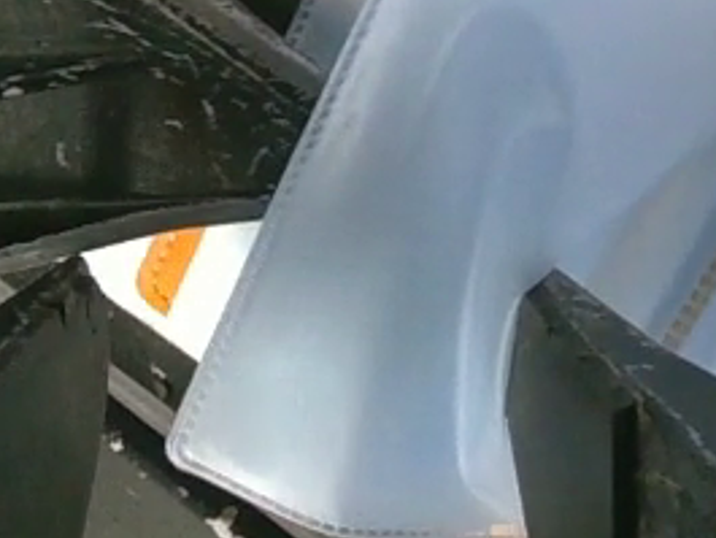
Query: I want to know how far pixel (x=28, y=460) is from the camera. In cm, please. Digits only.
Result: 11.0
Query: Pixel (x=611, y=252) — depth? In cm, please. Digits only.
Result: 15.1
Query: If I'm looking through this camera, how far away is pixel (x=144, y=255)? In cm, please. Digits only.
Result: 26.6
Query: How far is pixel (x=206, y=112) from me, looking through this camera? In cm, please. Digits only.
Result: 13.9
Query: From this vantage point, how far off is pixel (x=268, y=50)? In cm, please. Digits only.
Result: 13.5
Query: Let me know the depth of pixel (x=436, y=174). In cm, please. Digits only.
Result: 13.9
Query: Guess how far pixel (x=706, y=74) is from the lens. In cm, please. Digits only.
Result: 14.6
